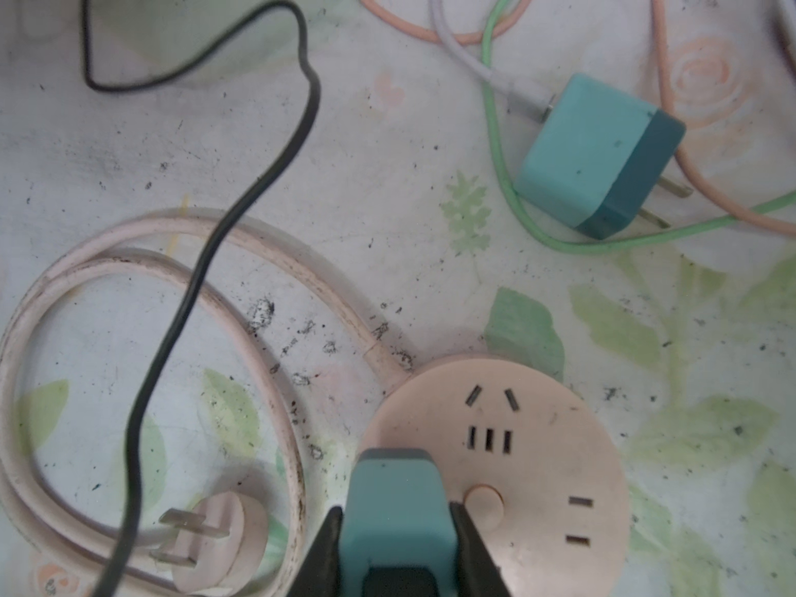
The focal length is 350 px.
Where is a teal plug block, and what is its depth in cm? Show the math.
Position in the image: (607, 142)
Edges: (543, 126), (651, 189)
Size in the image = √((651 - 543)² + (189 - 126)²) = 125 px
Physical size ≈ 4.4 cm
Depth = focal length × physical size / size in the image = 350 × 4.4 / 125 = 12.3 cm
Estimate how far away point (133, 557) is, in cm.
16.8
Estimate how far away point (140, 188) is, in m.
0.172
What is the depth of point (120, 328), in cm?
17.1
